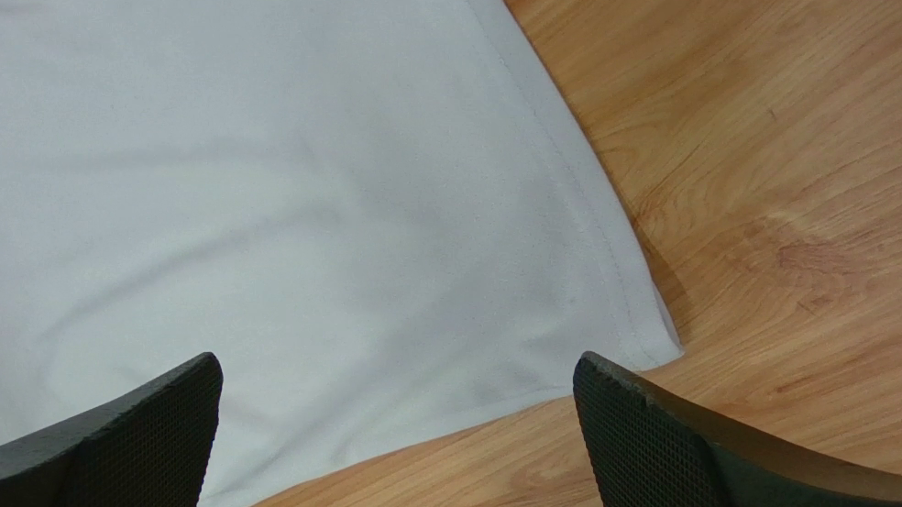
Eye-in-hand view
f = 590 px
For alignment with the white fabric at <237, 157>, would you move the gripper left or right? Left for the white fabric at <237, 157>.
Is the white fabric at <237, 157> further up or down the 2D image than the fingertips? In the 2D image, the white fabric at <237, 157> appears further up.
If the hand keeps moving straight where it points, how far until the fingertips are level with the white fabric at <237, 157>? Roughly 0.151 m.
